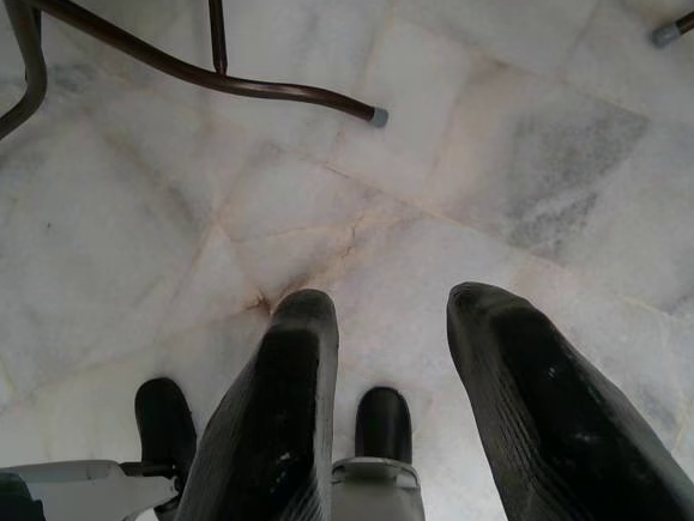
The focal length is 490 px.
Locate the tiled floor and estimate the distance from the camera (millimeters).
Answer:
[465,149], 681 millimeters

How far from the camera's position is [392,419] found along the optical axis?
1.979 ft

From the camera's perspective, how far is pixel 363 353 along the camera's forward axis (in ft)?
2.124

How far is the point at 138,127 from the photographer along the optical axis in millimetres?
741

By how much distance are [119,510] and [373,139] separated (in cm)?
53.6

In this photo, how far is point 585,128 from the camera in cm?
67.2

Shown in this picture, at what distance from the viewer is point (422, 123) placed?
694 mm

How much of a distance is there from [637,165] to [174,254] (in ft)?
2.159

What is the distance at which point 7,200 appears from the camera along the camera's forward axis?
29.21 inches

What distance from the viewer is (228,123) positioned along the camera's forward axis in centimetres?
72.4

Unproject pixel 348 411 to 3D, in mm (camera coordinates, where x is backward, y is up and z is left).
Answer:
(-637, -198, -1)

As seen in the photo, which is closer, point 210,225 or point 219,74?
point 219,74

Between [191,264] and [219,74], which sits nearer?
[219,74]

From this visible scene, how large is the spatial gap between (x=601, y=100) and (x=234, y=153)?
1.745 ft

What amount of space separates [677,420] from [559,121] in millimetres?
418

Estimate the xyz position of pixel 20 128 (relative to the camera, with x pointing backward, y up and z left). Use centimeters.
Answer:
(-76.4, 21.1, 52.2)

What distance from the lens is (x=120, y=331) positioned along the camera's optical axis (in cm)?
68.4
